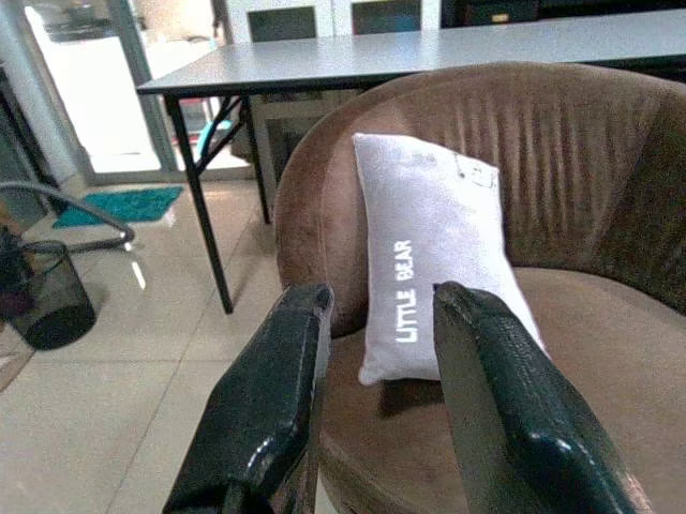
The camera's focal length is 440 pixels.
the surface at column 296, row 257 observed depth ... 667 mm.
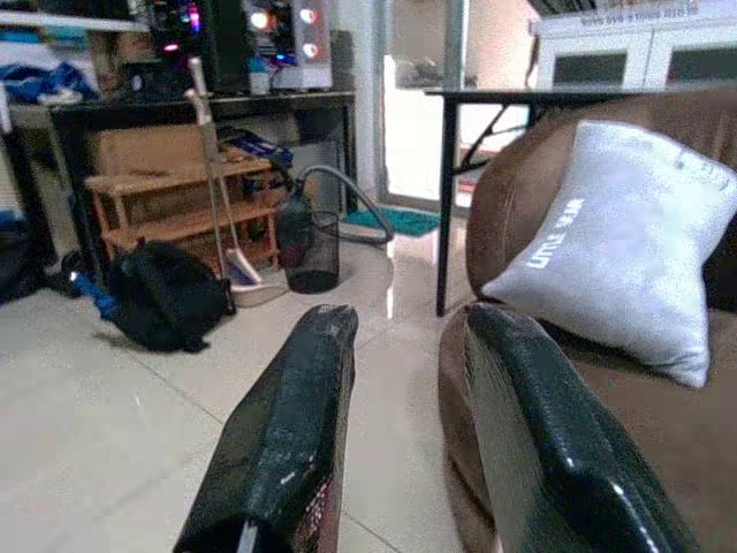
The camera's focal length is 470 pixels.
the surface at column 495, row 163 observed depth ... 837 mm.
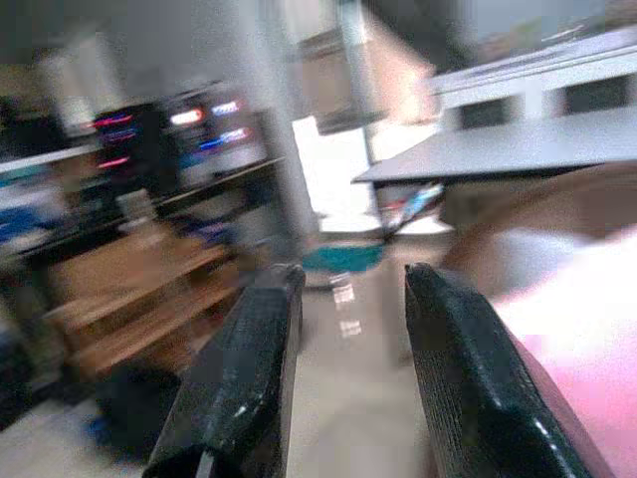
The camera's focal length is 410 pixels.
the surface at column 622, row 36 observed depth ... 1093 mm.
